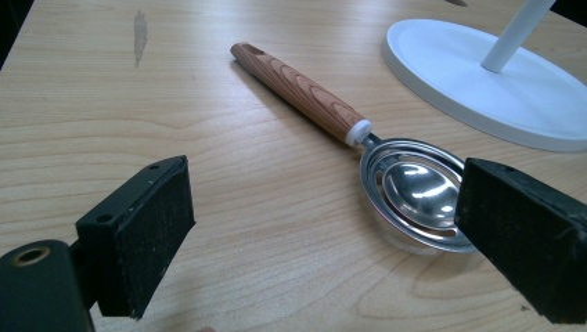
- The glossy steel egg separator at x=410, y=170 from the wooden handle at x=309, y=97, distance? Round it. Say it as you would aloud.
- seven centimetres
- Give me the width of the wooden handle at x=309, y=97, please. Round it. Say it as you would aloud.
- two centimetres
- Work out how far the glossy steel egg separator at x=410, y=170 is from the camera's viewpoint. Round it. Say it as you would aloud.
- sixteen centimetres
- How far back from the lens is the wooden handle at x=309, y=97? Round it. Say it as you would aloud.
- eighteen centimetres
